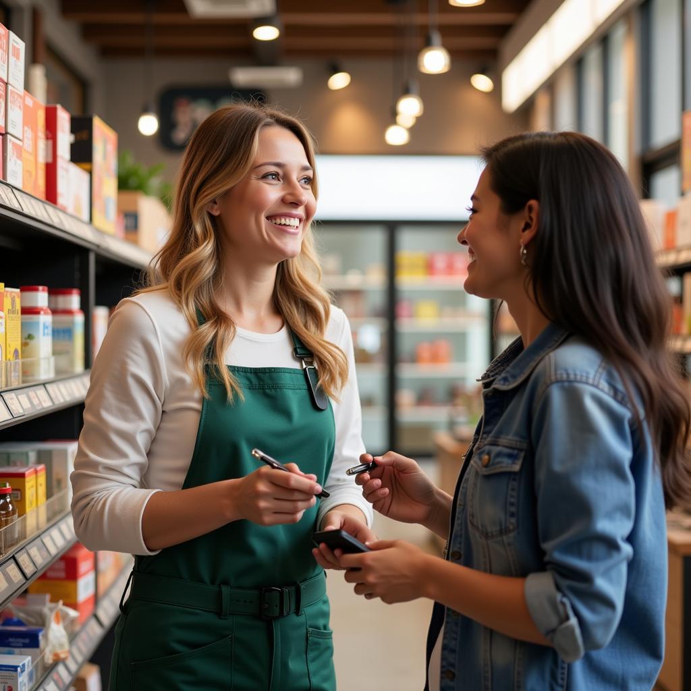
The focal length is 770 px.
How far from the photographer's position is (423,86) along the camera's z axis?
344 inches

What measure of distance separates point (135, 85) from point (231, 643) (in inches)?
321

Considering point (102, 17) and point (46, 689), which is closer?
point (46, 689)

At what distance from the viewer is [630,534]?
1207mm

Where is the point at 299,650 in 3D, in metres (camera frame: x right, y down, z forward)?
(-0.10, 0.66, 1.68)

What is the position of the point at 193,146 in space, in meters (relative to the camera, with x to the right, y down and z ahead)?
(-0.36, -0.48, 1.85)

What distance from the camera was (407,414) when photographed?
31.3 ft

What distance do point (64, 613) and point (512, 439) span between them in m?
1.88

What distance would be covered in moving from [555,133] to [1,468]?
1725 mm

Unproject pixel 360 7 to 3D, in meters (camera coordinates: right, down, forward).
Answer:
(0.13, -3.08, 7.07)

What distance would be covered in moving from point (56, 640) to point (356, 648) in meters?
2.13

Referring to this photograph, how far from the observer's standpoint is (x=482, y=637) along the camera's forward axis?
128 centimetres

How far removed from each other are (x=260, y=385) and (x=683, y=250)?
272cm

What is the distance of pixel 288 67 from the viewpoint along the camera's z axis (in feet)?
27.0

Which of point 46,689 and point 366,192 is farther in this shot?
point 366,192

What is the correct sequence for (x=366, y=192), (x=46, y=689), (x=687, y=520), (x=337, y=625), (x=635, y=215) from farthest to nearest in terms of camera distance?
(x=366, y=192) > (x=337, y=625) > (x=687, y=520) > (x=46, y=689) > (x=635, y=215)

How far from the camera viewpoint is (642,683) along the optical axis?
1260mm

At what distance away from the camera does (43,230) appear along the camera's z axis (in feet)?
7.02

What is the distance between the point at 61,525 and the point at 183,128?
700 cm

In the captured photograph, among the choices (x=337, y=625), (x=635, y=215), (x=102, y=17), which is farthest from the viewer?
(x=102, y=17)

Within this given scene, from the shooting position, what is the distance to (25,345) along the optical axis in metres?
2.19

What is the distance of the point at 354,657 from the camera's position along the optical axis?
12.9ft

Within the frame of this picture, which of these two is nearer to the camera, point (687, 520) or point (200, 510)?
point (200, 510)
